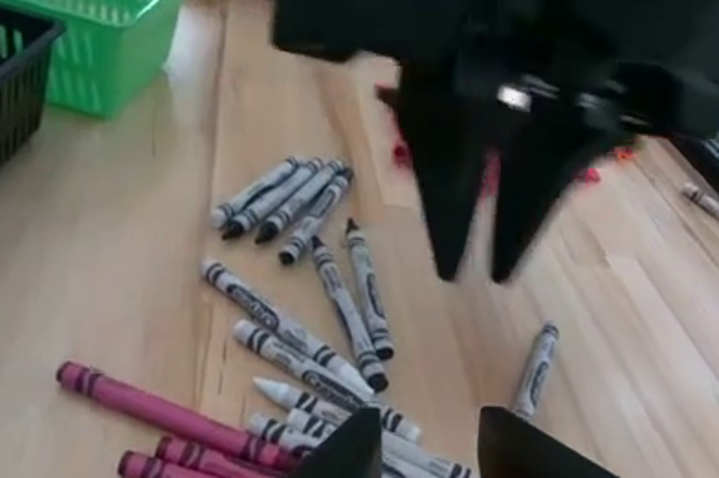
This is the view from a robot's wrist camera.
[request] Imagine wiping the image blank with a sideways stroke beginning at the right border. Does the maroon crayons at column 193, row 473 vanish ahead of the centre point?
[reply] no
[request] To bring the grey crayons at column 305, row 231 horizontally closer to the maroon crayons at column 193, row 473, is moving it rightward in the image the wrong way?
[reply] yes
